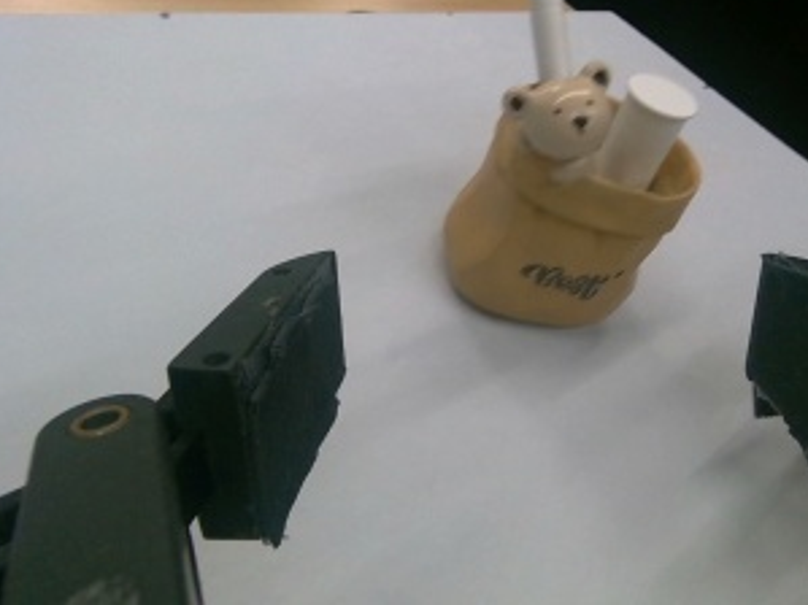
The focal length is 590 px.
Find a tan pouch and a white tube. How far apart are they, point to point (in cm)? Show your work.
Tan pouch: at (552, 241), depth ≈ 21.3 cm
White tube: at (660, 106), depth ≈ 20.5 cm
Gap across the image ≈ 6.0 cm
Depth gap = 21.3 − 20.5 = 0.8 cm
Total distance = √(gap across the image² + depth gap²) = √(6.0² + 0.8²) = 6.1 cm
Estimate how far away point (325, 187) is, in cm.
26.9
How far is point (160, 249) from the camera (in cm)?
21.7
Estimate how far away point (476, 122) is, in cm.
35.0
